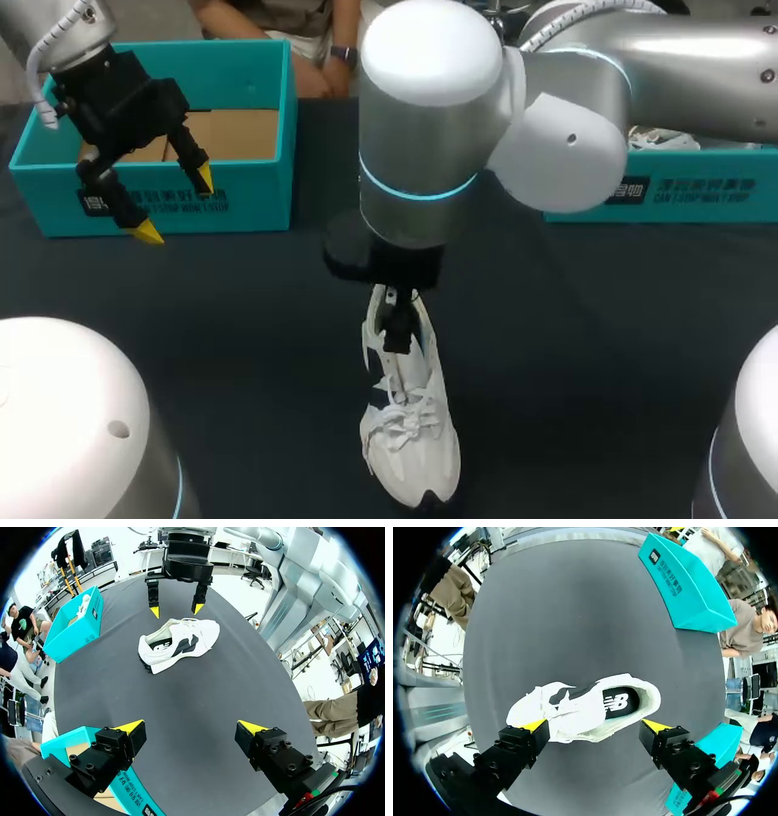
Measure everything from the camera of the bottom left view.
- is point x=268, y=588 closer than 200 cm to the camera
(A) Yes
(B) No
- B
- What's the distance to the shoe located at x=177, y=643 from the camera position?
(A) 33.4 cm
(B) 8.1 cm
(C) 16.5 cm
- A
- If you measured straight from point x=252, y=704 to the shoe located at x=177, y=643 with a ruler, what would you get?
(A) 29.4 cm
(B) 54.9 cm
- A
